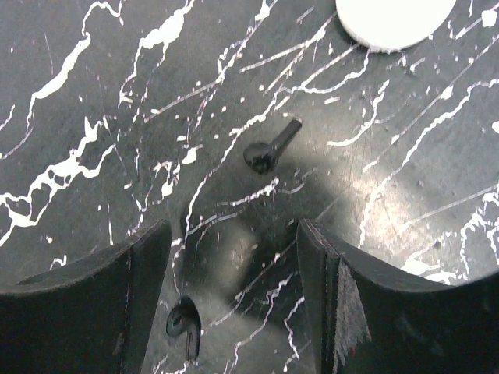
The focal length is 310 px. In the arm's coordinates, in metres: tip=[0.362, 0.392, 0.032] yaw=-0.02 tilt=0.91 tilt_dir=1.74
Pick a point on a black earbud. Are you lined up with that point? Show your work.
Black earbud: at (185, 322)
Spot straight below the gripper: (238, 222)
Error right in the picture ≈ -0.026 m
Error up in the picture ≈ -0.053 m
Picture right, in the arm's axes = (cos(yaw), sin(yaw)) = (cos(-0.02), sin(-0.02)) = (1.000, -0.020)
Picture up, in the arm's axes = (-sin(yaw), cos(yaw)) = (0.020, 1.000)
Move = error right * picture right + error up * picture up = -0.026 * (1.000, -0.020) + (-0.053) * (0.020, 1.000) = (-0.027, -0.052) m
New position = tip + move = (0.362, 0.392) + (-0.027, -0.052) = (0.335, 0.340) m
Length of the move = sqrt((-0.027)^2 + (-0.052)^2) = 0.059 m
Lined up (within 0.02 m)? 0.059 >= 0.02, so no
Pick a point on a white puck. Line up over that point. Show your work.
White puck: at (393, 16)
Spot straight below the gripper: (238, 222)
Error right in the picture ≈ 0.072 m
Error up in the picture ≈ 0.093 m
Picture right, in the arm's axes = (cos(yaw), sin(yaw)) = (cos(-0.02), sin(-0.02)) = (1.000, -0.020)
Picture up, in the arm's axes = (-sin(yaw), cos(yaw)) = (0.020, 1.000)
Move = error right * picture right + error up * picture up = 0.072 * (1.000, -0.020) + 0.093 * (0.020, 1.000) = (0.074, 0.092) m
New position = tip + move = (0.362, 0.392) + (0.074, 0.092) = (0.436, 0.484) m
Length of the move = sqrt(0.074^2 + 0.092^2) = 0.118 m
Lined up already (within 0.02 m)? 0.118 >= 0.02, so no
